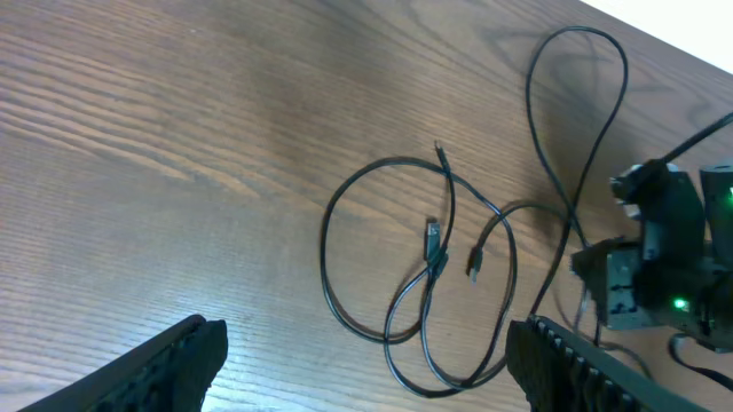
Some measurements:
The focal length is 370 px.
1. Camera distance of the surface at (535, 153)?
Approx. 439 mm
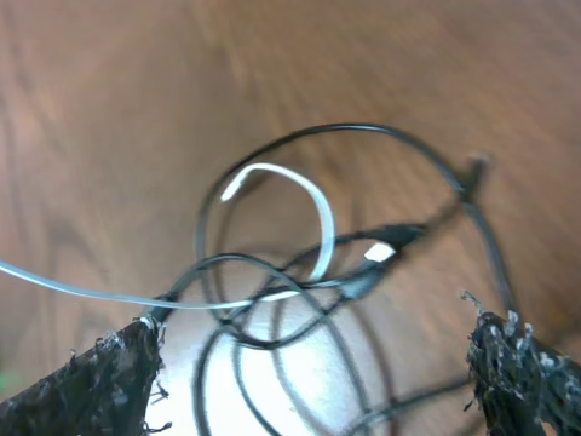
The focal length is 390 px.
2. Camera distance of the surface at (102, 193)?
Approx. 357 mm
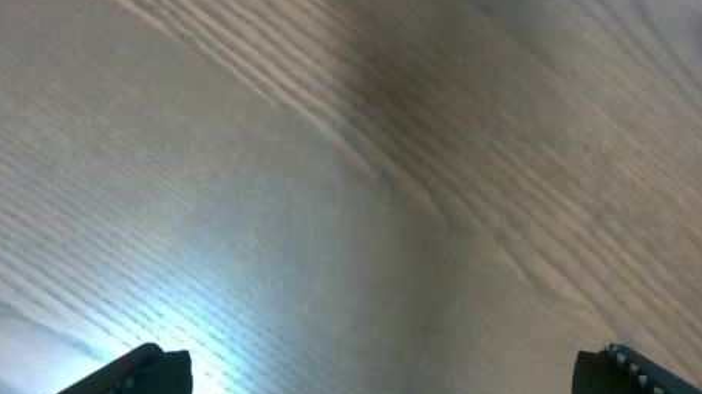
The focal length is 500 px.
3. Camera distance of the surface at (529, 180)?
Approx. 358 mm
